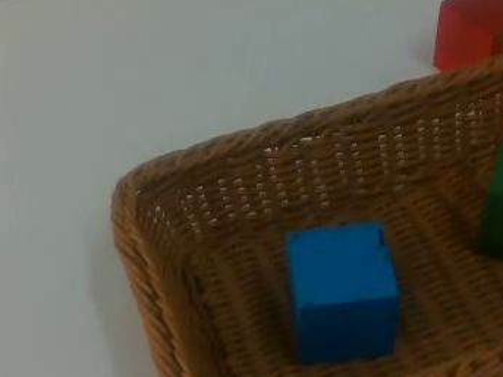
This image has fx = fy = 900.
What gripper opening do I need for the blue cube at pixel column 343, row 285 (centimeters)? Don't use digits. Five centimetres
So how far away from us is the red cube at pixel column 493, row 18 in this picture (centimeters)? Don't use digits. Fifty-eight centimetres
